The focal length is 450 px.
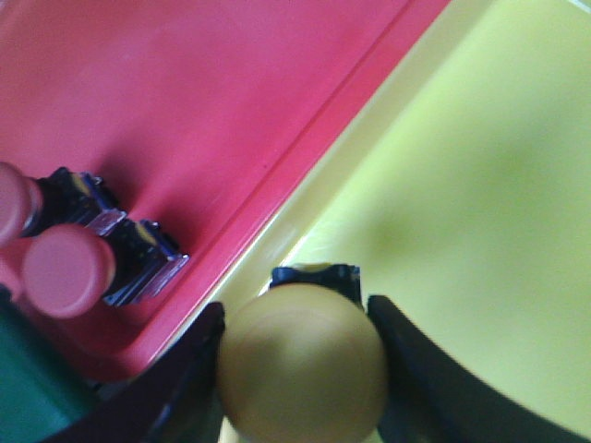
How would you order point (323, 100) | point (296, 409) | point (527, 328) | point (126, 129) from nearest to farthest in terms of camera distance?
1. point (296, 409)
2. point (527, 328)
3. point (323, 100)
4. point (126, 129)

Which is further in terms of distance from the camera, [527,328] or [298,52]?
[298,52]

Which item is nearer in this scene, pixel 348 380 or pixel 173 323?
pixel 348 380

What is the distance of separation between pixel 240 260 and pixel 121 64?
14.1cm

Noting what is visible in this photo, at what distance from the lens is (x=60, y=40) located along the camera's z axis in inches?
10.87

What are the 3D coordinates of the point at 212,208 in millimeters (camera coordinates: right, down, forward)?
(-47, -2, 248)

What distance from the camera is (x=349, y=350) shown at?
0.289 feet

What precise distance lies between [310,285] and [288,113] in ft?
0.54

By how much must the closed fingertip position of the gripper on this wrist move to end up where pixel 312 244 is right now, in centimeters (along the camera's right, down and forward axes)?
(0.7, -1.5, 12.4)

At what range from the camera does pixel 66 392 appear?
19.6cm

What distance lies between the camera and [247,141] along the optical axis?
0.25 meters

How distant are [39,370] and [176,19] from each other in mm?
195

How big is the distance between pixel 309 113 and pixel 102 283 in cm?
13.2

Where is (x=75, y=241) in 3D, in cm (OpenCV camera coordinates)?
(-9.0, 1.2, 18.3)

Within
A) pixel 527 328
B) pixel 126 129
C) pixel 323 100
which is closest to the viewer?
pixel 527 328

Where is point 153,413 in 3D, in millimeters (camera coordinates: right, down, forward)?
(-22, 30, 69)

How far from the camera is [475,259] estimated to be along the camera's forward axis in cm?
22.4

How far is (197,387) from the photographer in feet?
0.26

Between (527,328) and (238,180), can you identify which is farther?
(238,180)

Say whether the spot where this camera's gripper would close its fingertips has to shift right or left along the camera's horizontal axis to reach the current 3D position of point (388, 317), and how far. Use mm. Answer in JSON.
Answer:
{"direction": "right", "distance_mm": 19}

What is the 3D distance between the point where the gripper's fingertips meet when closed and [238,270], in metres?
0.11

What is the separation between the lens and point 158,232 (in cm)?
24.0

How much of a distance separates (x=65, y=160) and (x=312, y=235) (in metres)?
0.15

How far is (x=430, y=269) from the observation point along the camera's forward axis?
0.749 ft

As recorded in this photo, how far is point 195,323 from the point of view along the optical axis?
0.329 ft

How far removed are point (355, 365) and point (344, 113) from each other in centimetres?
14.8

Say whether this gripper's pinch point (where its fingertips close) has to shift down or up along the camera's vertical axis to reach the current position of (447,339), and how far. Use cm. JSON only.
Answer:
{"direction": "down", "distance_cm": 3.1}
